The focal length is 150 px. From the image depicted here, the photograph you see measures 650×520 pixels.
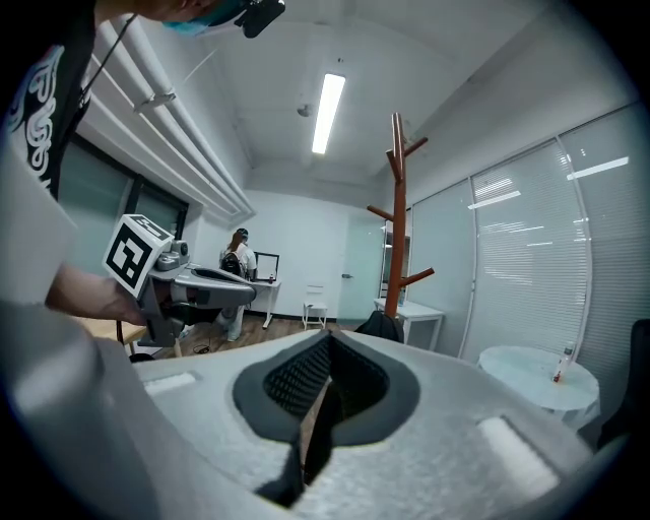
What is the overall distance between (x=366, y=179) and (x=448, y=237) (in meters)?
2.398

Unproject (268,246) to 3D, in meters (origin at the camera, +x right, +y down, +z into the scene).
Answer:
(-1.206, -0.219, 2.940)

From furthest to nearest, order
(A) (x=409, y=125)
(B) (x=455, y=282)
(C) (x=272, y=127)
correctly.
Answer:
1. (C) (x=272, y=127)
2. (A) (x=409, y=125)
3. (B) (x=455, y=282)

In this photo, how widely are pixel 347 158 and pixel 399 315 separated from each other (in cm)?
306.0

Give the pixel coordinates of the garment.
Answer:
(380, 328)

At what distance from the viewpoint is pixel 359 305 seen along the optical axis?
316.9 cm

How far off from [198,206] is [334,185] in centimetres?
263.0

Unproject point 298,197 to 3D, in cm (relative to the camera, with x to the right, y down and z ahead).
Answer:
(-65.3, -125.9, 307.8)

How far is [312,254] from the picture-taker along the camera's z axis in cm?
306.3

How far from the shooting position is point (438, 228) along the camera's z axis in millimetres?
1873

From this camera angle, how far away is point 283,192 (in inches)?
119.56

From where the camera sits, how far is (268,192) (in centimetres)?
298.5

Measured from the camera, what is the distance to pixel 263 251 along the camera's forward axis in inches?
114.96

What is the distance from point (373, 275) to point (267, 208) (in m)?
2.649

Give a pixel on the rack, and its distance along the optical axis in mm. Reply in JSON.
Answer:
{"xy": [397, 223], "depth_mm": 389}

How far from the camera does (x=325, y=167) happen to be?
10.538 ft

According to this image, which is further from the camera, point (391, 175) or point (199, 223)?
point (391, 175)

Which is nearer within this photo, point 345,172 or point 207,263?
point 207,263

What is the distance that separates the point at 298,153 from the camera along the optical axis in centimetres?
277.0
